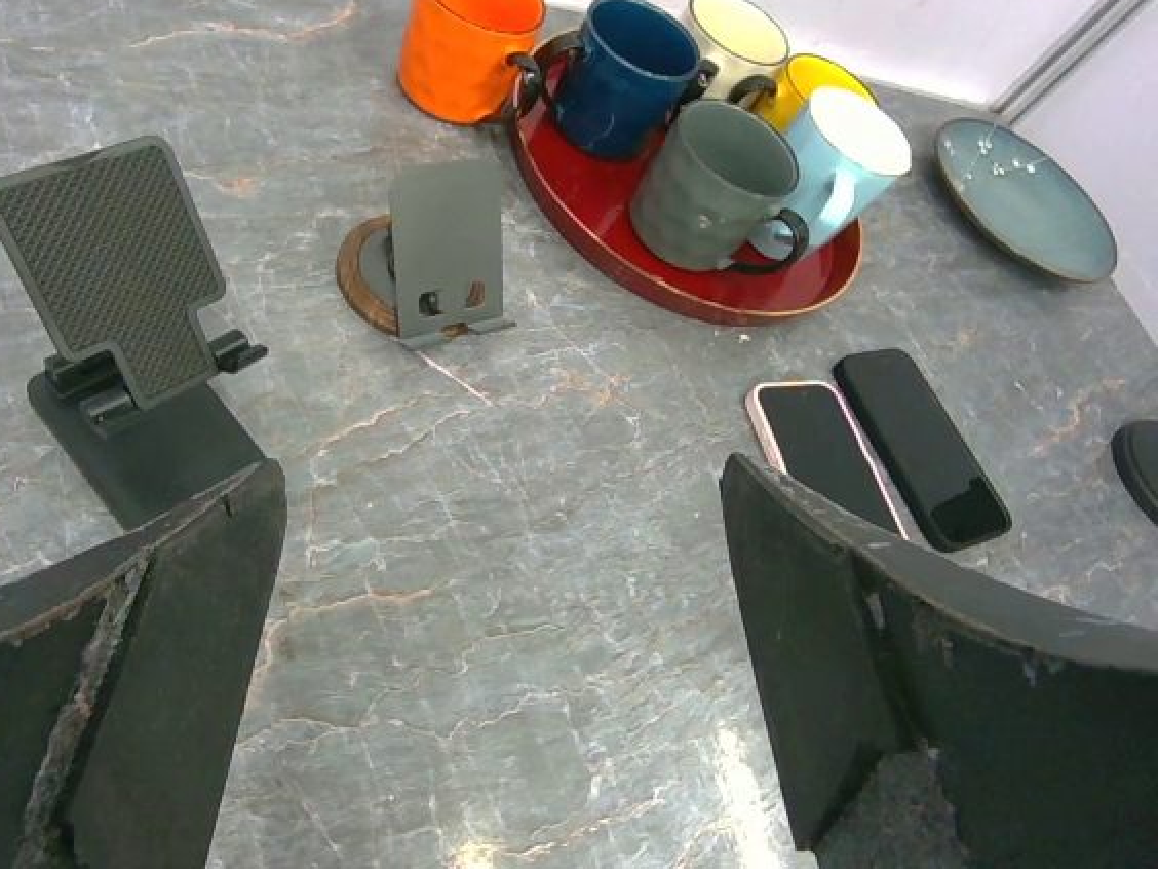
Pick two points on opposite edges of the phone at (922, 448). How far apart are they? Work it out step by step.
Actual size: about 14.9 cm
Edge pixels: (867, 352), (977, 542)
Size in pixels = sqrt((977 - 867)^2 + (542 - 352)^2) = 220 px
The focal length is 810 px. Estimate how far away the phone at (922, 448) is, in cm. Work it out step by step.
Depth = focal length * actual size / size in pixels = 810 * 14.9 / 220 = 54.9 cm
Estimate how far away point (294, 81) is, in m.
0.550
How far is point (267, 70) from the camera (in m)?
0.546
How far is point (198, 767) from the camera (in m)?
0.109
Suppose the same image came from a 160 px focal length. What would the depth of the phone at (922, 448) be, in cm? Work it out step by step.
Depth = focal length * actual size / size in pixels = 160 * 14.9 / 220 = 10.8 cm
